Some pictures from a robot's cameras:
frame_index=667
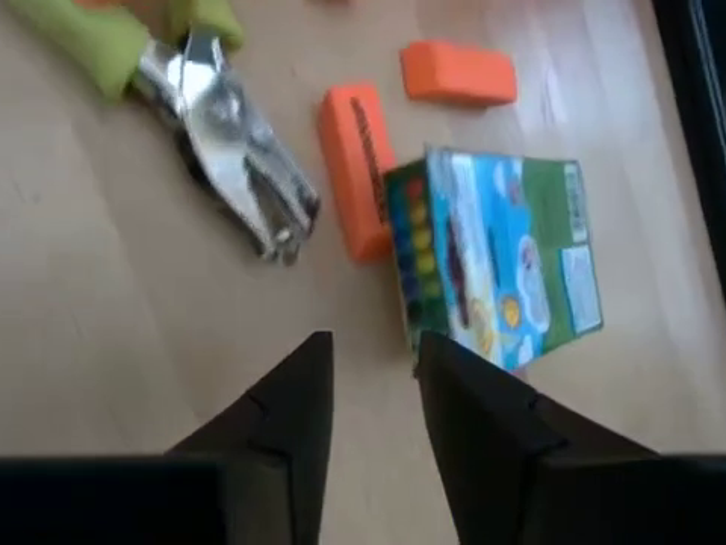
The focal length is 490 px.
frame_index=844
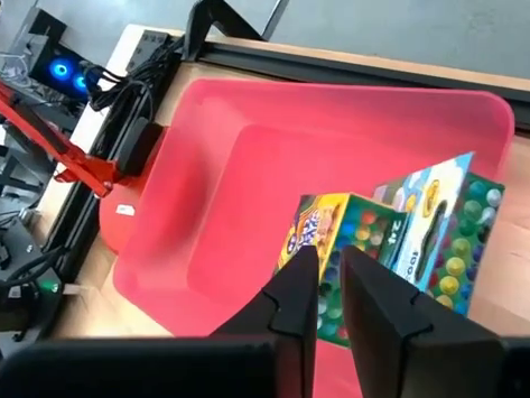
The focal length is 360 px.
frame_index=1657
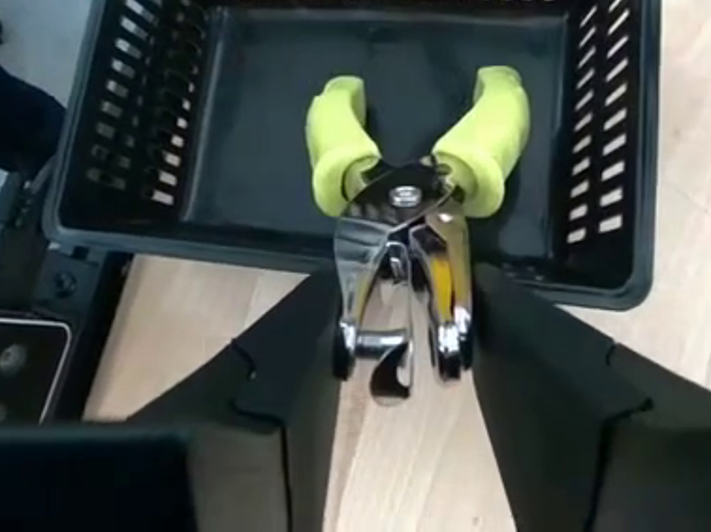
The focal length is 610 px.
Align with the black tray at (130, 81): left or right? left
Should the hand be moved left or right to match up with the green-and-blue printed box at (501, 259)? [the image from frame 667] right
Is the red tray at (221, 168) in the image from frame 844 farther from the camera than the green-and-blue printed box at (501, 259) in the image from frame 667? yes
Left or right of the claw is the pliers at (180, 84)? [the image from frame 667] left
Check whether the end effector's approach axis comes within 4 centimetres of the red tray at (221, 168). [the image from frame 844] no
